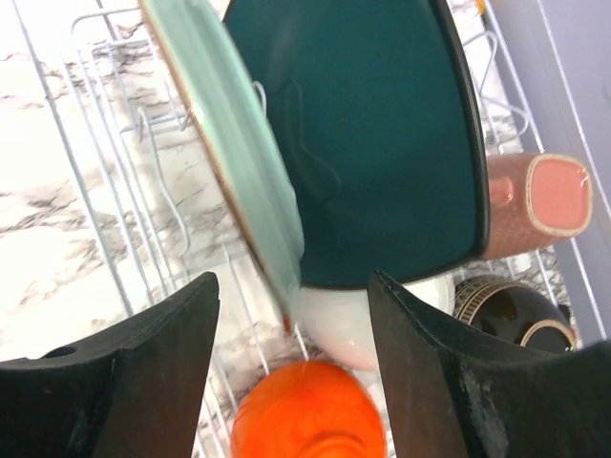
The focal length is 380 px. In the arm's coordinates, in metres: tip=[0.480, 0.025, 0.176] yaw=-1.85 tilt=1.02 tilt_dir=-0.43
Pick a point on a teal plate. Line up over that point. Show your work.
Teal plate: at (382, 143)
Where the gripper would land: (256, 281)
Error right in the image: about 0.036 m
Error up in the image: about 0.055 m
Image right, in the arm's axes = (cos(yaw), sin(yaw)) = (cos(-1.85), sin(-1.85)) = (-0.276, -0.961)
Image up, in the arm's axes = (-sin(yaw), cos(yaw)) = (0.961, -0.276)
Move = error right * image right + error up * image up = 0.036 * (-0.276, -0.961) + 0.055 * (0.961, -0.276) = (0.043, -0.050) m
New position = tip + move = (0.480, 0.025) + (0.043, -0.050) = (0.523, -0.025) m
Distance to move = sqrt(0.043^2 + (-0.050)^2) = 0.066 m
Lined up before moving (within 0.02 m)? 0.066 >= 0.02, so no
